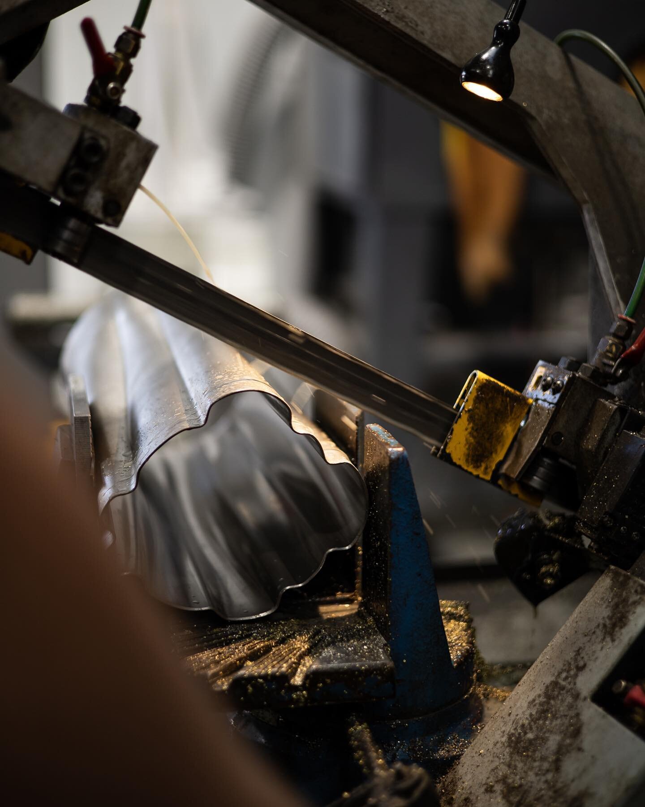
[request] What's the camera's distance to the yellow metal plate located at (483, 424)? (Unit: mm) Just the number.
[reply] 994
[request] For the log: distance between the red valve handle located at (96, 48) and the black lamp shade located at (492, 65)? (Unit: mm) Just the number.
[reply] 319
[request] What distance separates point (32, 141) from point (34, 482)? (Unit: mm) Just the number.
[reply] 264
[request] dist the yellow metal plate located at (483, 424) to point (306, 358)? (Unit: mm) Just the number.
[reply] 173
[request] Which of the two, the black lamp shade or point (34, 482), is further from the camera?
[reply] black lamp shade
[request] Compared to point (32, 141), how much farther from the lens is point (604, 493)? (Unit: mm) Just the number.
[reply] 132
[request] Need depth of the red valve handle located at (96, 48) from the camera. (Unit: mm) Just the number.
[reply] 854
